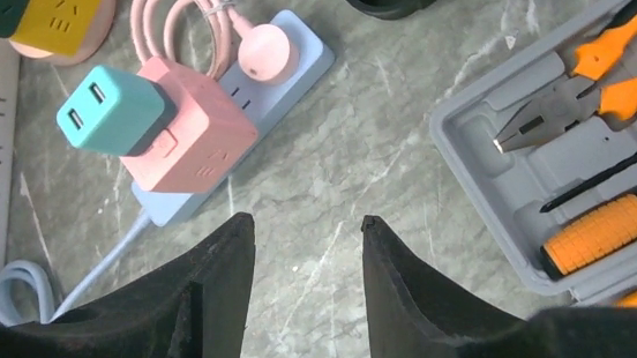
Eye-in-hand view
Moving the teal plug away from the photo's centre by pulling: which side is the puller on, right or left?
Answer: left
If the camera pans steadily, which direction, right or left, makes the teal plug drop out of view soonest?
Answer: right
